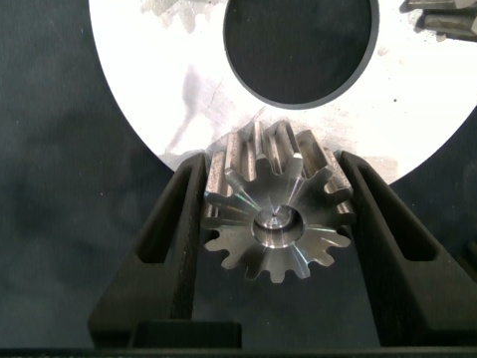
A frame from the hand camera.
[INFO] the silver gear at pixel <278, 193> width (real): 4.6 centimeters.
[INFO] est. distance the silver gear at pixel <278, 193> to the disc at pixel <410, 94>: 6.1 centimeters.
